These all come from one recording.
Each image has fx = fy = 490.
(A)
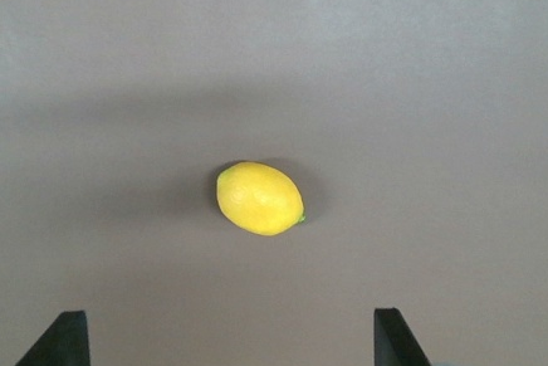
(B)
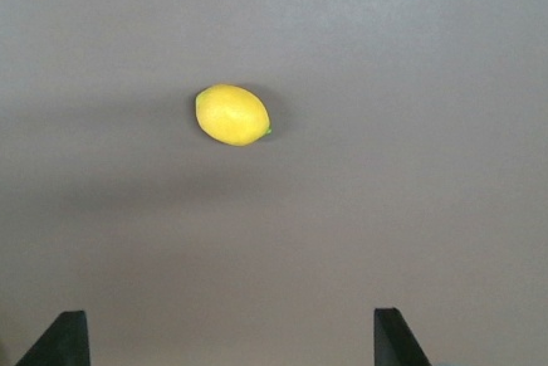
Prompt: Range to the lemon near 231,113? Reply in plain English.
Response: Looking through the camera, the lemon near 231,113 is about 528 mm away.

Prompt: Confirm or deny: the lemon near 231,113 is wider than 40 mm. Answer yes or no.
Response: yes

